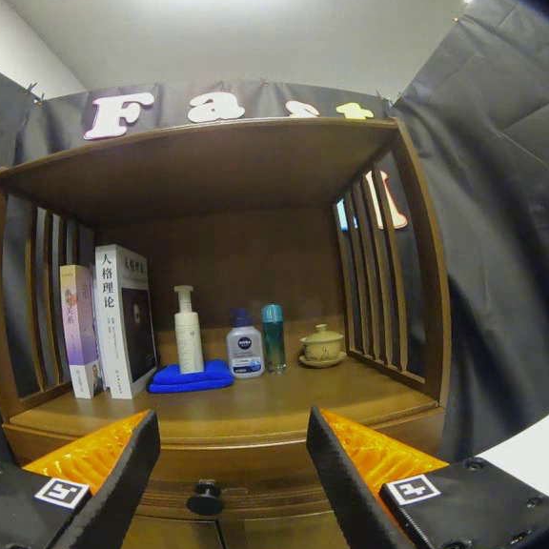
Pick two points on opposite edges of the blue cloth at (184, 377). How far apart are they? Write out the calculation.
True size ≈ 12.8 cm
Opposite edges: (150, 382), (230, 372)
Size in pixels = sqrt((230 - 150)^2 + (382 - 372)^2) = 81 px
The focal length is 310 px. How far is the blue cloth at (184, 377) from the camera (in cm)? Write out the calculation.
Depth = focal length * true size / size in pixels = 310 * 12.8 / 81 = 49.0 cm
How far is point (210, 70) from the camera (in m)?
1.77
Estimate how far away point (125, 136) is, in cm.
31.7
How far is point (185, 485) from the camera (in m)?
0.27
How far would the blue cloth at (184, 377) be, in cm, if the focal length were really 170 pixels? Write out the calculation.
Depth = focal length * true size / size in pixels = 170 * 12.8 / 81 = 26.9 cm
